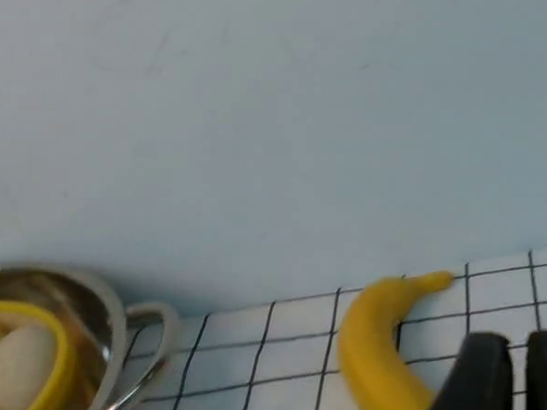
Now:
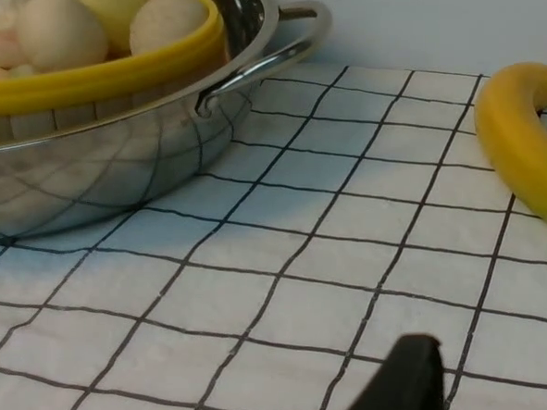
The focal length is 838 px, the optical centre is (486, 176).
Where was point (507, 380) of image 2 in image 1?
out of view
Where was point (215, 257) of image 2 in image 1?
out of view
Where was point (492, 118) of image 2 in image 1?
[353, 367]
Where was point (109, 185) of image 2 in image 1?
out of view
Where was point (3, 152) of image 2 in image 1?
out of view
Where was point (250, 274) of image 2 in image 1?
out of view
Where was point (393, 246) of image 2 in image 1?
out of view
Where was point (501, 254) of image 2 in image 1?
out of view
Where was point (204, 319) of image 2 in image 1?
out of view
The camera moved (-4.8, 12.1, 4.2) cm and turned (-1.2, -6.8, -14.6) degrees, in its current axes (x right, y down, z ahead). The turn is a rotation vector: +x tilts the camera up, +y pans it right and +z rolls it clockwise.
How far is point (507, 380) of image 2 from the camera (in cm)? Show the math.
In image 1: out of view, so can't triangulate
Depth ≈ 34.9 cm
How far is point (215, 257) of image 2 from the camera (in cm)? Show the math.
In image 1: out of view, so can't triangulate
Depth ≈ 41.8 cm
